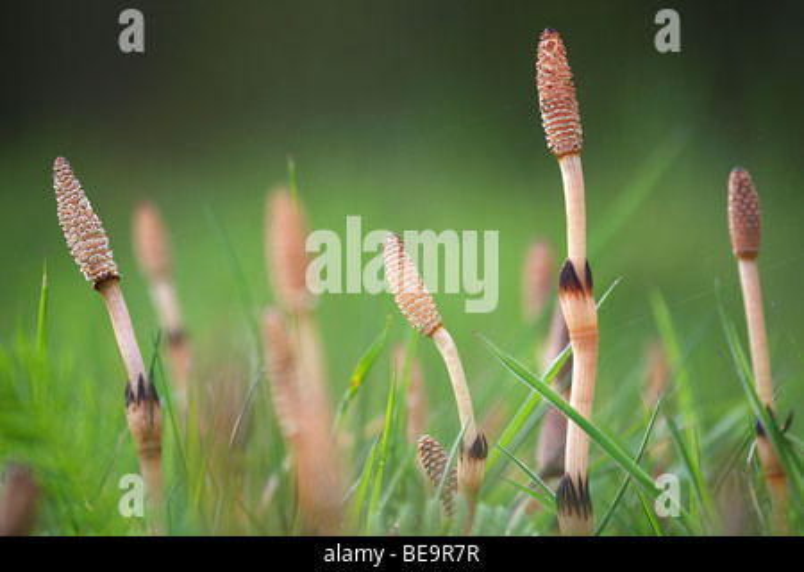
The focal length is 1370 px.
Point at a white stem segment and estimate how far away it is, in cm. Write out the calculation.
Location: (756, 331)
Edge pixels: (747, 260), (770, 412)
Size in the image = sqrt((770 - 747)^2 + (412 - 260)^2) = 154 px
Actual size: about 3.9 cm
Depth = focal length * actual size / size in the image = 1370 * 3.9 / 154 = 34.7 cm
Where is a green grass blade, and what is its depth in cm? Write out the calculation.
Location: (535, 399)
Edge pixels: (486, 472), (619, 277)
Size in the image = sqrt((619 - 486)^2 + (472 - 277)^2) = 236 px
Actual size: about 6.2 cm
Depth = focal length * actual size / size in the image = 1370 * 6.2 / 236 = 36.0 cm
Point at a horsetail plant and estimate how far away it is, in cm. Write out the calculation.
Location: (572, 276)
Edge pixels: (551, 29), (583, 533)
Size in the image = sqrt((583 - 551)^2 + (533 - 29)^2) = 505 px
Actual size: about 12.1 cm
Depth = focal length * actual size / size in the image = 1370 * 12.1 / 505 = 32.8 cm
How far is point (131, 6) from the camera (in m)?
0.46
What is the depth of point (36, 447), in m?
0.35
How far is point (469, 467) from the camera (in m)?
0.35
